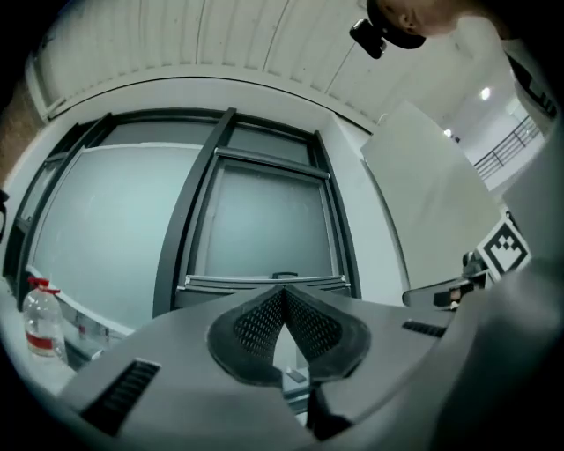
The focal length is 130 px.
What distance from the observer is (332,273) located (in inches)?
29.28

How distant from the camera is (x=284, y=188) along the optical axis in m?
0.907

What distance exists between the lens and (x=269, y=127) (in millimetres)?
1200

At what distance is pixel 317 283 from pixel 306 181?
0.733 metres

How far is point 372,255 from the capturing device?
605mm

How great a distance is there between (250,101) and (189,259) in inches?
55.03

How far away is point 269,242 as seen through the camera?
707mm

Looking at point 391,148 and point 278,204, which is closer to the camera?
point 391,148

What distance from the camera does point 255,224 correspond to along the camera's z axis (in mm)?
726

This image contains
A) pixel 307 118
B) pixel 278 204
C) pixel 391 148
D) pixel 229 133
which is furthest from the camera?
pixel 307 118

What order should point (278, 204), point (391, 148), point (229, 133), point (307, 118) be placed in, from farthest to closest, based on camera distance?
point (307, 118) → point (229, 133) → point (278, 204) → point (391, 148)

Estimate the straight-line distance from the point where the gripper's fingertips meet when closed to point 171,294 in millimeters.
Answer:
536

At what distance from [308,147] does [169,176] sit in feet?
4.410

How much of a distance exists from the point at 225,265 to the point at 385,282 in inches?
29.94

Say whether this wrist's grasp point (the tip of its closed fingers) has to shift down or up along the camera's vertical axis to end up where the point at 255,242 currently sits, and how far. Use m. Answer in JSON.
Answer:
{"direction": "down", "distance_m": 0.045}

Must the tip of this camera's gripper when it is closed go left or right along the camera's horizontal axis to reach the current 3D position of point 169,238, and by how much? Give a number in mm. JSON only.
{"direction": "left", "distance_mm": 467}

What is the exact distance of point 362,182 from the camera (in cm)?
71.1

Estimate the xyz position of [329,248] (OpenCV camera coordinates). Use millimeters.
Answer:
(298, 159, 814)

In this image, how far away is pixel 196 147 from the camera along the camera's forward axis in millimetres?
796

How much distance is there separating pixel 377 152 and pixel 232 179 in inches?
34.50

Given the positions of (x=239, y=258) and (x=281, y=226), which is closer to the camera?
(x=239, y=258)

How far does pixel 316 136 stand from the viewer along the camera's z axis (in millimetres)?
1263

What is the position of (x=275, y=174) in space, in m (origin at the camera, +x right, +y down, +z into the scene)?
(-0.051, -0.357, 0.929)

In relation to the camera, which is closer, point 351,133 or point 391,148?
point 391,148

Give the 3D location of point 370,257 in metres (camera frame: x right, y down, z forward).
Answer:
(0.462, 0.177, 0.614)

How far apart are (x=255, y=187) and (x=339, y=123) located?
38.54 inches

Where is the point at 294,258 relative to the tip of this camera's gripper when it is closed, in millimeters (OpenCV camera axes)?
(60, 137, 605)
